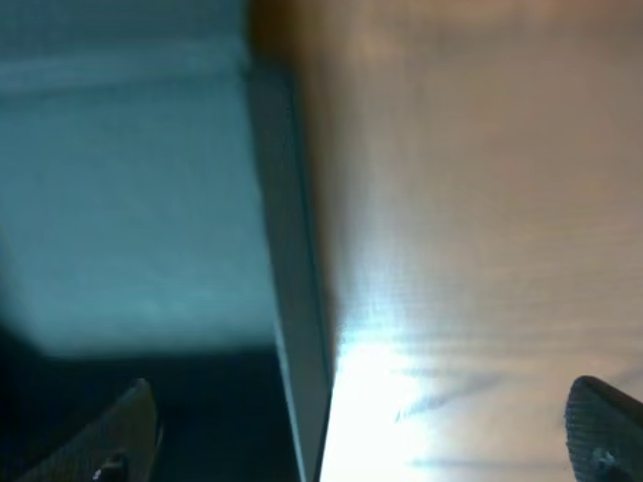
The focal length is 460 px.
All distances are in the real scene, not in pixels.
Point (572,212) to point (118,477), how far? About 22.0 cm.
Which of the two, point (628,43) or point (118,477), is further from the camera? Point (628,43).
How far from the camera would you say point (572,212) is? About 22.3 cm.
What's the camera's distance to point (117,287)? About 26.6 cm.
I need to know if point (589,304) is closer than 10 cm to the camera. No.
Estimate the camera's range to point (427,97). About 21.6 cm.
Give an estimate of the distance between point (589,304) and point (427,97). About 14.0 cm.
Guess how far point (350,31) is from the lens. About 21.1 cm.
